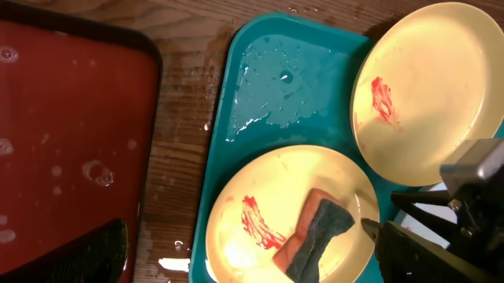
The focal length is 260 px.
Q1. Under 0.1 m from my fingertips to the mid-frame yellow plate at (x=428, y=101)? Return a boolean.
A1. False

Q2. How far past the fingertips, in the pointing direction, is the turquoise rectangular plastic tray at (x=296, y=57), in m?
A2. 0.193 m in the pointing direction.

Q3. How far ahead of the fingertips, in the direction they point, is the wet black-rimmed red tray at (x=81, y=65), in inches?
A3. Something like 6.0 in.

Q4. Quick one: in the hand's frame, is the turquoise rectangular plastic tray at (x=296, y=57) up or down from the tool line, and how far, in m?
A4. Shift 0.036 m up.

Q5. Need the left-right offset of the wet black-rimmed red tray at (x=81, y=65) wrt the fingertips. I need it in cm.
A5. Should be 14.6 cm left.

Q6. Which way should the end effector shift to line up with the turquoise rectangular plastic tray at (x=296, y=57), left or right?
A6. Going by the photo, right.

